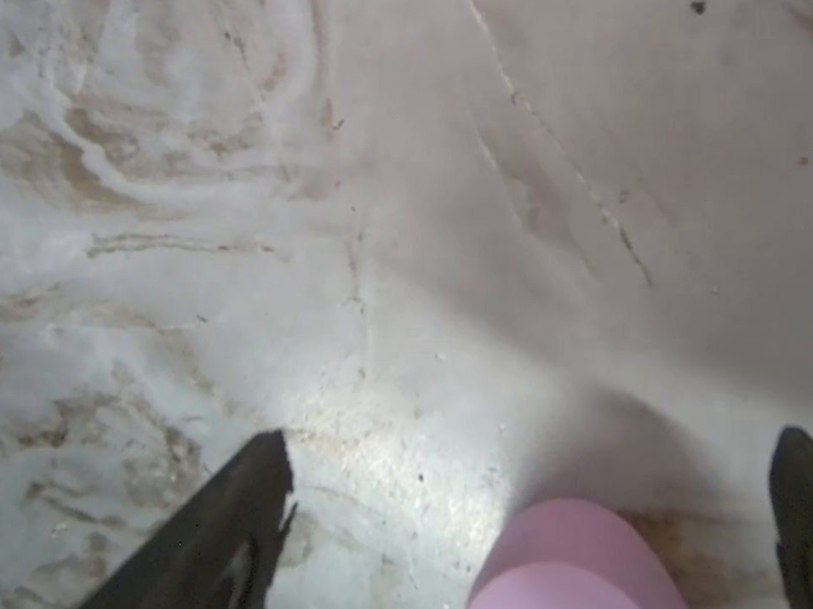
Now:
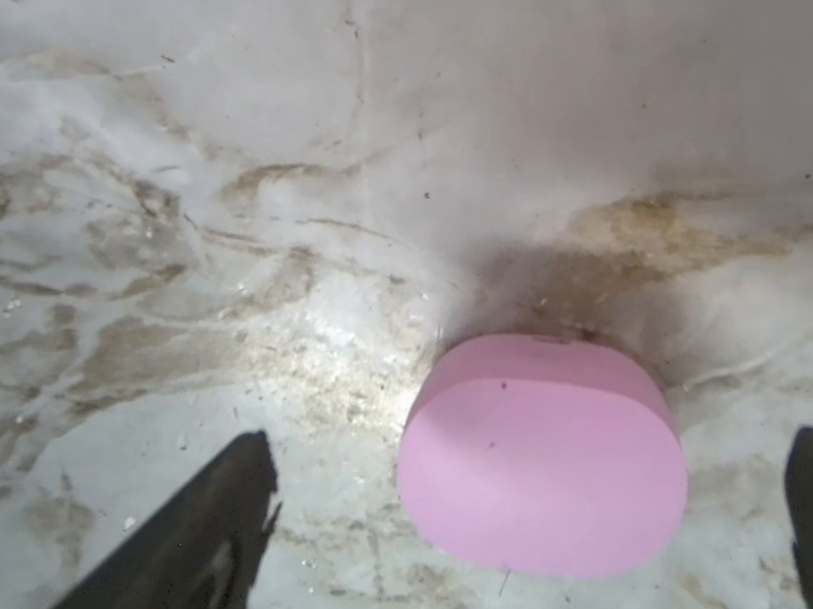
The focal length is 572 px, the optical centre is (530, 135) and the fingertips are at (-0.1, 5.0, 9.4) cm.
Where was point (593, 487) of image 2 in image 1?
out of view
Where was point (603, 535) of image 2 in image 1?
out of view
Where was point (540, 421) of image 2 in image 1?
out of view
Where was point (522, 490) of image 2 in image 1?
out of view
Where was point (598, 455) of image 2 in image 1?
out of view
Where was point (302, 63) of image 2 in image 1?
[313, 333]
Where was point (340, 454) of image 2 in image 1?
out of view
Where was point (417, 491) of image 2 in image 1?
out of view
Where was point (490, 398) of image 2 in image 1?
out of view
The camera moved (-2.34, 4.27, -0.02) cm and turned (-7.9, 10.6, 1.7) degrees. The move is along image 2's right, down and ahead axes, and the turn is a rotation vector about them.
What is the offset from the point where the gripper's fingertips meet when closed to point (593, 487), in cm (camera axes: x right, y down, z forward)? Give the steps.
In image 1: out of view, so can't triangulate
Estimated depth ≈ 11.5 cm
Right of the camera ≈ 1.3 cm
Down from the camera ≈ 6.6 cm
Offset = (right, down, depth) - fingertips = (1.3, 6.6, 11.5) - (-0.1, 5.0, 9.4) = (1.4, 1.6, 2.1) cm
Is that point where the fingertips would close? no
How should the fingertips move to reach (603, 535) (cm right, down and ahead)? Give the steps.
In image 1: out of view, so can't triangulate
Estimated depth ≈ 11.7 cm
Right of the camera ≈ 1.5 cm
Down from the camera ≈ 7.7 cm
Offset = (right, down, depth) - fingertips = (1.5, 7.7, 11.7) - (-0.1, 5.0, 9.4) = (1.6, 2.7, 2.3) cm
Is that point where the fingertips would close? no
